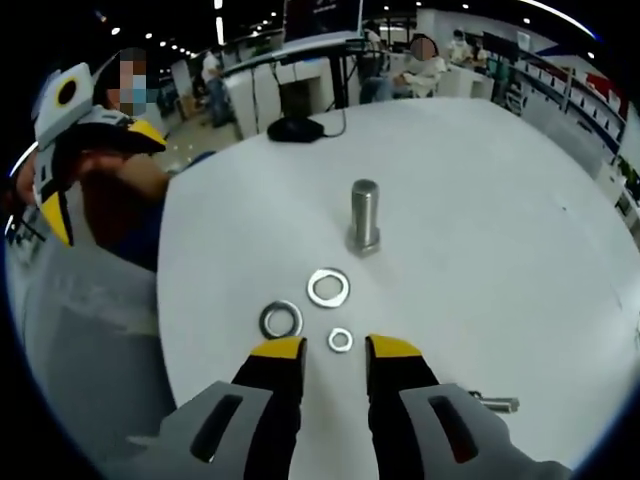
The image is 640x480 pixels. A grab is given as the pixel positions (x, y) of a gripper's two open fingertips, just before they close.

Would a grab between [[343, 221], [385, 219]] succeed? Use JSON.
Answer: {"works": true}

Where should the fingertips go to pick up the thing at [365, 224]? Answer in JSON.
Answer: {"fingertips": [[343, 216], [385, 217]]}

